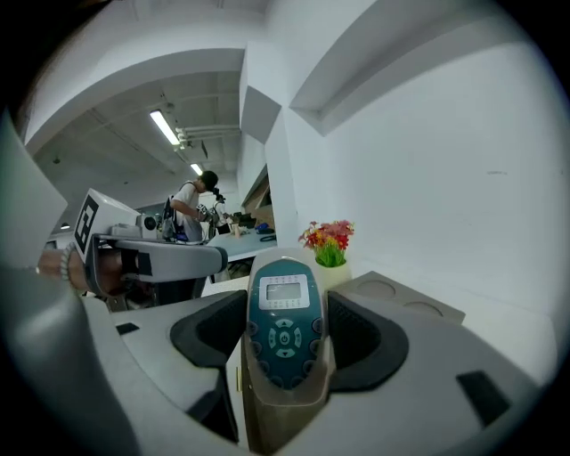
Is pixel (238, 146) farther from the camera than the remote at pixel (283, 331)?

yes

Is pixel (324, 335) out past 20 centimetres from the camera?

no

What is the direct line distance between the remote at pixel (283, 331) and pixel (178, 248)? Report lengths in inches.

3.9 inches

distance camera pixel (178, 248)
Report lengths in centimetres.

8.5 centimetres

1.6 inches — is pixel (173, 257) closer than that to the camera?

no

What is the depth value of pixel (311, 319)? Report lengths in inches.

3.5 inches

